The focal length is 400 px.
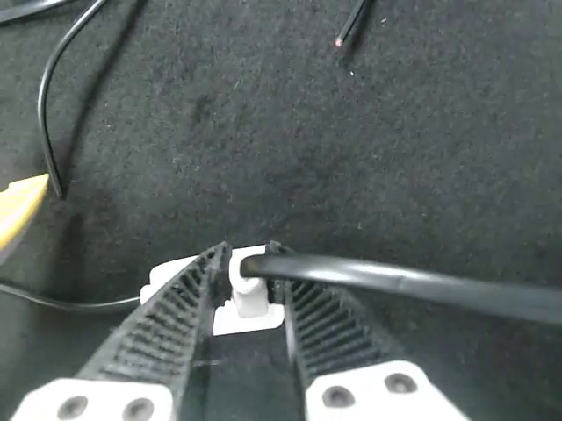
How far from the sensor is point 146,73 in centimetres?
17.2

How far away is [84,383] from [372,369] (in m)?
0.056

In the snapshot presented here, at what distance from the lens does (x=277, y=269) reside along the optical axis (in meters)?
0.093

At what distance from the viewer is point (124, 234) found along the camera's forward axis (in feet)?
0.566

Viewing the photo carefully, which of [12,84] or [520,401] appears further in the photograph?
[12,84]

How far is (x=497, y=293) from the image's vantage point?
0.225 ft

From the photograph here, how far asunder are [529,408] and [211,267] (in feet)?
0.406

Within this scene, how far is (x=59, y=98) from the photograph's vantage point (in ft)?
0.593

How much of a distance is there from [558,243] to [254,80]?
12.7cm

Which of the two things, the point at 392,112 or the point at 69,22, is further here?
the point at 69,22

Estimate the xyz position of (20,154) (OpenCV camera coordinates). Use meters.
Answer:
(-0.117, -0.023, 0.184)

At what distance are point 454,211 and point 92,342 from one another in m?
0.158

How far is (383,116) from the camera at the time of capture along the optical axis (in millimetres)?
152

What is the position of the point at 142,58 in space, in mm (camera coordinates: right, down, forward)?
(-58, -63, 173)

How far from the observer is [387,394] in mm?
75

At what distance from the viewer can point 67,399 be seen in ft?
0.238

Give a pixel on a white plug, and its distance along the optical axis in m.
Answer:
(248, 303), 0.120 m

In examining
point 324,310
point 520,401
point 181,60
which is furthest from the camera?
point 181,60
